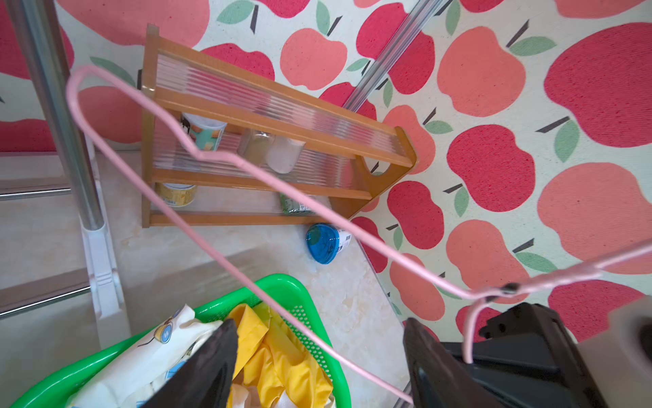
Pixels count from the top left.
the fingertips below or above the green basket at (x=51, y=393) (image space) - above
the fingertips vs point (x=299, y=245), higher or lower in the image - lower
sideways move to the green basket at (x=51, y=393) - left by 27.6 centimetres
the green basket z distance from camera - 23.2 centimetres
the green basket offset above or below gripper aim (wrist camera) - down by 18.2 centimetres
